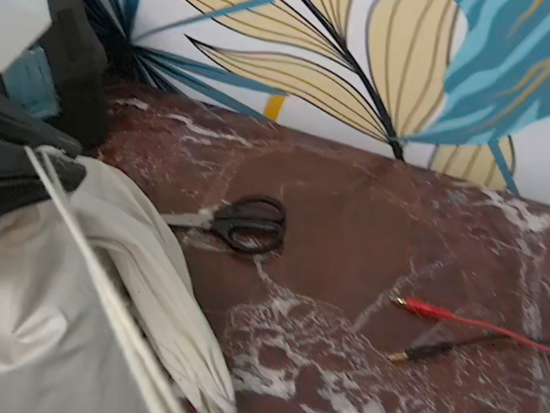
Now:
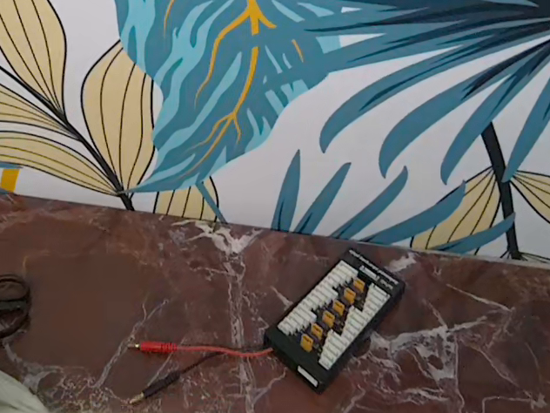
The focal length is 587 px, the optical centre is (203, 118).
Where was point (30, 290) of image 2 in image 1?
[285, 215]
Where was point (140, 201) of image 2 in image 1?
[414, 153]
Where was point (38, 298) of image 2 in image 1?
[293, 225]
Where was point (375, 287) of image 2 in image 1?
out of view
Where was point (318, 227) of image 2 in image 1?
out of view
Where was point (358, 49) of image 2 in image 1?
out of view
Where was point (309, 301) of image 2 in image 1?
out of view
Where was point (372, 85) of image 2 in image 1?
out of view
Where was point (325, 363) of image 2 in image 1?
out of view
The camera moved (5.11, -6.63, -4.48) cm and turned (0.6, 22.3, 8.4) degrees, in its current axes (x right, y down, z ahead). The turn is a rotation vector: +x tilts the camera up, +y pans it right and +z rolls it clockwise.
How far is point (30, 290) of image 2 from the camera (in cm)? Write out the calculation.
In image 1: (285, 215)
Lens distortion: small, but non-square pixels can throw off triangulation
Depth by eye ≈ 60.7 cm
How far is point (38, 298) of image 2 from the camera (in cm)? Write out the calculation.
In image 1: (293, 225)
Lens distortion: small, but non-square pixels can throw off triangulation
Depth by eye ≈ 60.1 cm
